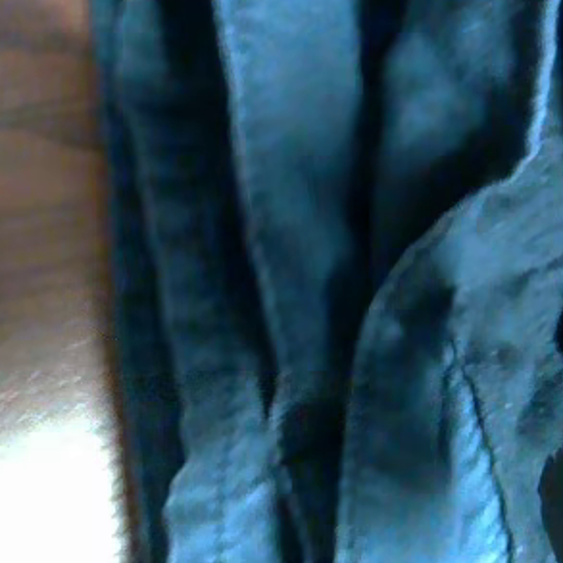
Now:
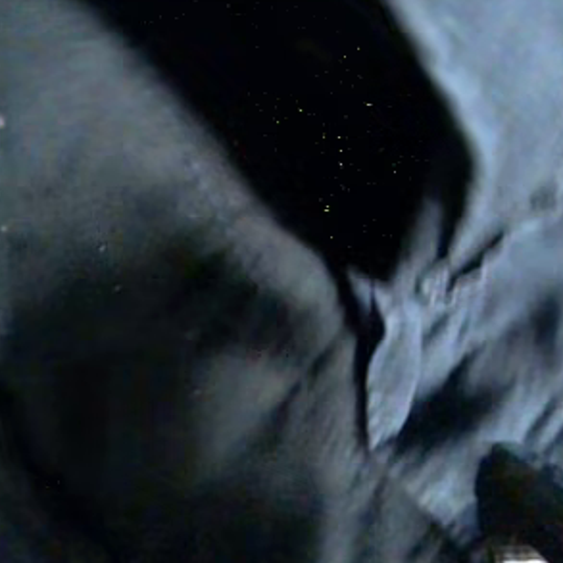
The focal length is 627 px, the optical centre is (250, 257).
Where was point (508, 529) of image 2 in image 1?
on the gripper
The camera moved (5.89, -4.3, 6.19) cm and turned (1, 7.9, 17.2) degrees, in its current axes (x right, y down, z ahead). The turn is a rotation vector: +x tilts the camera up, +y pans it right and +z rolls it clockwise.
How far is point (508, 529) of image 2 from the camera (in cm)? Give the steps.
Same point in image 1: it moves with the camera, so can't triangulate
Estimated depth ≈ 8.2 cm
